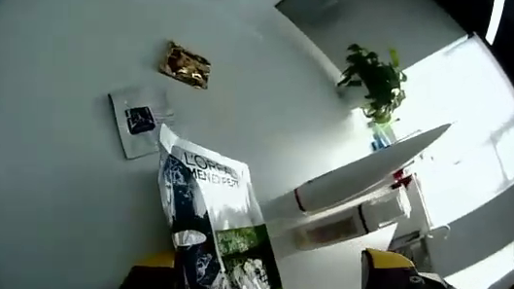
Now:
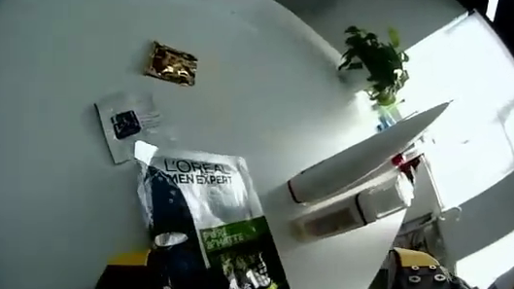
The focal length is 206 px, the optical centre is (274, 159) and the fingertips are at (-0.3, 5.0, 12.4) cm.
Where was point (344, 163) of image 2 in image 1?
[350, 175]
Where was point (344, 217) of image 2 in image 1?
[346, 226]
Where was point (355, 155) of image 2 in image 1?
[359, 168]
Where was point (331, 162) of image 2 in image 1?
[338, 172]
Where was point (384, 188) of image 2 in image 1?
[385, 200]
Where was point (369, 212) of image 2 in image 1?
[371, 222]
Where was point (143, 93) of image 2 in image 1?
[158, 90]
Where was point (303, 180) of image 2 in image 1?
[310, 189]
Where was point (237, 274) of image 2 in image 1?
[246, 280]
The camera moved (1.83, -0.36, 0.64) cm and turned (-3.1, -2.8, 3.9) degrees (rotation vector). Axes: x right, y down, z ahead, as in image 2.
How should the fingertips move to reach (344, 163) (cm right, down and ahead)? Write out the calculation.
In image 1: (350, 175)
Lens distortion: too large to triangulate
Depth by eye ≈ 15.4 cm
Right of the camera ≈ 5.5 cm
Down from the camera ≈ 0.4 cm
Offset = (right, down, depth) − fingertips = (5.5, 0.4, 15.4) − (-0.3, 5.0, 12.4) = (5.8, -4.6, 3.0) cm
If I closed now, would that point be between the fingertips? no
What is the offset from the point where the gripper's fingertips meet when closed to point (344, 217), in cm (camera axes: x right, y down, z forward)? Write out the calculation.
In image 1: (346, 226)
Lens distortion: too large to triangulate
Depth by eye ≈ 17.2 cm
Right of the camera ≈ 6.3 cm
Down from the camera ≈ 5.2 cm
Offset = (right, down, depth) − fingertips = (6.3, 5.2, 17.2) − (-0.3, 5.0, 12.4) = (6.6, 0.2, 4.8) cm
If I closed now, would that point be between the fingertips? no
